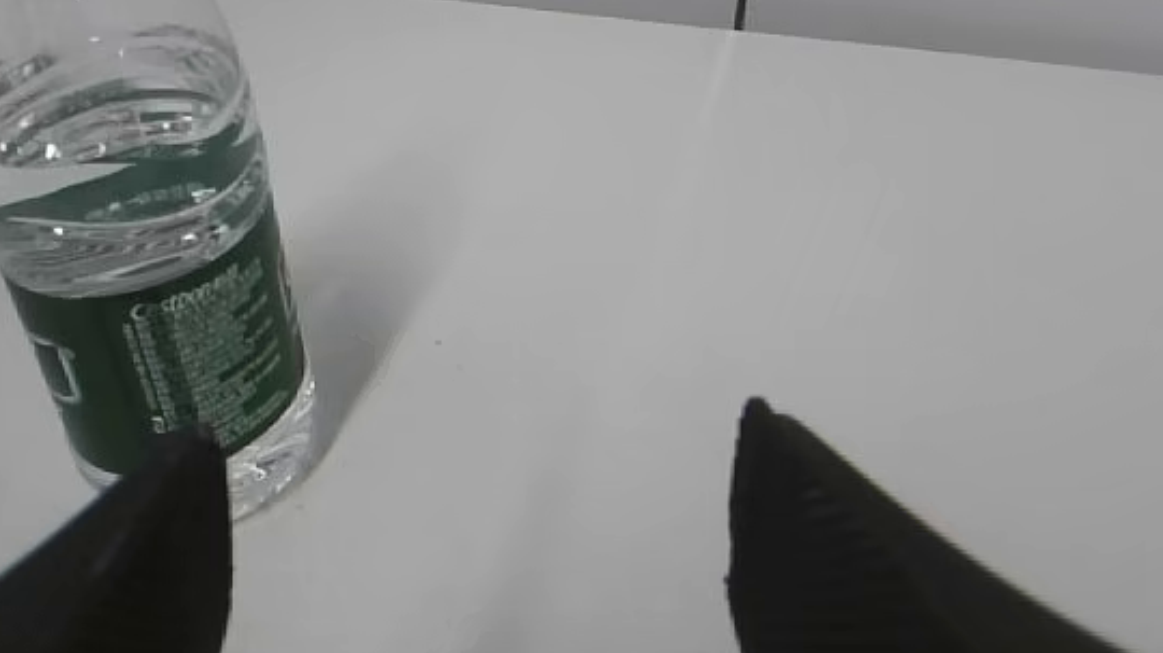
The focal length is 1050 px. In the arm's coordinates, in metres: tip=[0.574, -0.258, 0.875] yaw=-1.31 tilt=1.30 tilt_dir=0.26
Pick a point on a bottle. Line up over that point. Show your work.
Bottle: pixel (130, 190)
Going straight down, the gripper lands: below the image
Offset right in the image ≈ -0.064 m
Offset up in the image ≈ 0.086 m
Image right, in the arm's axes = (cos(yaw), sin(yaw)) = (cos(-1.31), sin(-1.31)) = (0.258, -0.966)
Image up, in the arm's axes = (-sin(yaw), cos(yaw)) = (0.966, 0.258)
Move = offset right × image right + offset up × image up = -0.064 × (0.258, -0.966) + 0.086 × (0.966, 0.258) = (0.067, 0.084) m
New position = tip + move = (0.574, -0.258) + (0.067, 0.084) = (0.641, -0.174) m
Length of the move = √(0.067² + 0.084²) = 0.107 m
Lined up to begin with (within 0.02 m)? 0.107 ≥ 0.02, so no
